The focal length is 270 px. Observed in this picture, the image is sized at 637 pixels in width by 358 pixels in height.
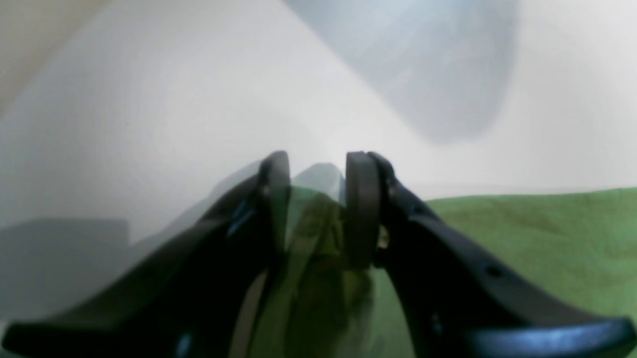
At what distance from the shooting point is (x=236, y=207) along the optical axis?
0.080 m

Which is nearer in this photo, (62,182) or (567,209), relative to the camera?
(62,182)

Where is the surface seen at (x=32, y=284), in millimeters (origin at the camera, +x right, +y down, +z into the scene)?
(-98, 36, 93)

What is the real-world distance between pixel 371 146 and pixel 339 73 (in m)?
0.035

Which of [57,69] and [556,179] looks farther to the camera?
[556,179]

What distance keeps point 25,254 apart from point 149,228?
4.0 cm

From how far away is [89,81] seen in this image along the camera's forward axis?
101 millimetres

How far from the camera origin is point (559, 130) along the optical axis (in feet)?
0.500

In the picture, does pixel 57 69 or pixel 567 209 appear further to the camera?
pixel 567 209

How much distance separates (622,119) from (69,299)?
293 millimetres

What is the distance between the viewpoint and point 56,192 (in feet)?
0.317

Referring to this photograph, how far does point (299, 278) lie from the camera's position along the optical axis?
0.104 m

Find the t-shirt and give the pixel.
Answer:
(525, 235)

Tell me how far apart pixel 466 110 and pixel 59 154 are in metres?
0.175

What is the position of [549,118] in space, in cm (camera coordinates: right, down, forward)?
(13.1, -3.4, 15.1)

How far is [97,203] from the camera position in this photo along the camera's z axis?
9.9 centimetres

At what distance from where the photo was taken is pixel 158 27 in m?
0.107

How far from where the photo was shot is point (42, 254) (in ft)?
0.309
